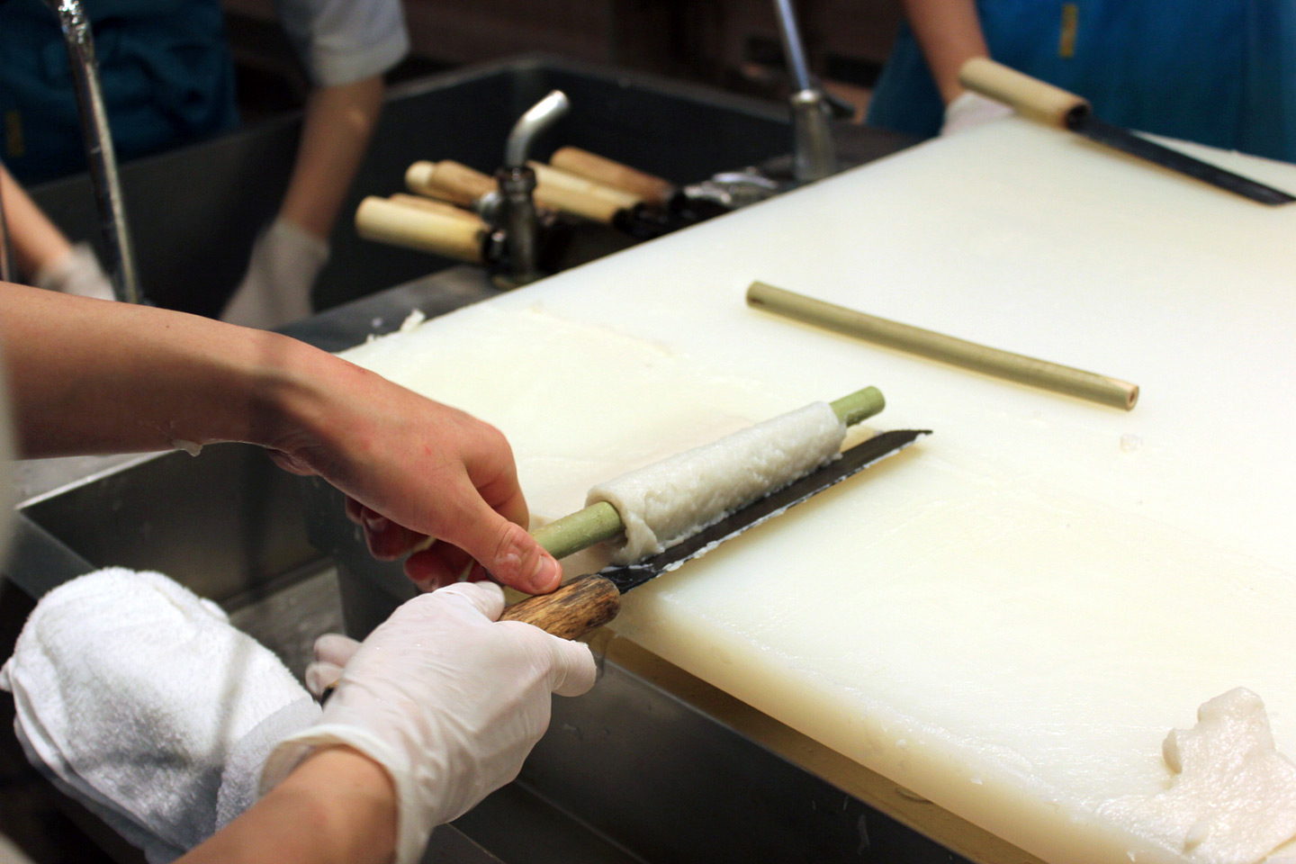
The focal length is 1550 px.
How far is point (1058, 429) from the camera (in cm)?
88.2
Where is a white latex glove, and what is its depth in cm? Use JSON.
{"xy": [277, 277], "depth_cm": 152.9}
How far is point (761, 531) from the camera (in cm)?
80.9
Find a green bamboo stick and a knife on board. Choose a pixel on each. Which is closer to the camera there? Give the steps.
Green bamboo stick: at (945, 348), depth ≈ 93.8 cm
Knife on board: at (617, 580), depth ≈ 75.4 cm
Compare the depths: 75.4 < 93.8
Closer: knife on board
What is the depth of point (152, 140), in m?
1.517
